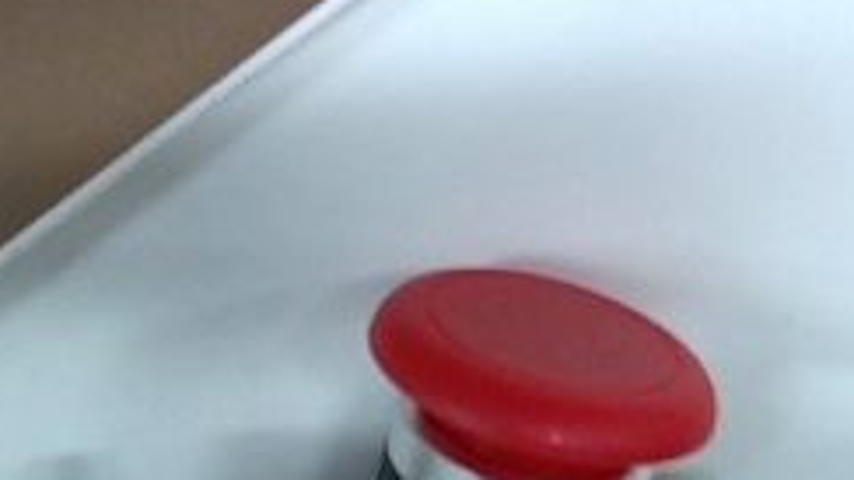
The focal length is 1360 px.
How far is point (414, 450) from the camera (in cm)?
14.1
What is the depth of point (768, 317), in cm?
16.8
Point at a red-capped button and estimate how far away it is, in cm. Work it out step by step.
Location: (554, 390)
Endpoints: (371, 342), (711, 427)
Span in the image = sqrt((711 - 371)**2 + (427 - 342)**2) = 350 px
Actual span ~ 3.7 cm
Depth = focal length * actual span / span in the image = 1360 * 3.7 / 350 = 14.4 cm
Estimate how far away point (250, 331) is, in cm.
16.8
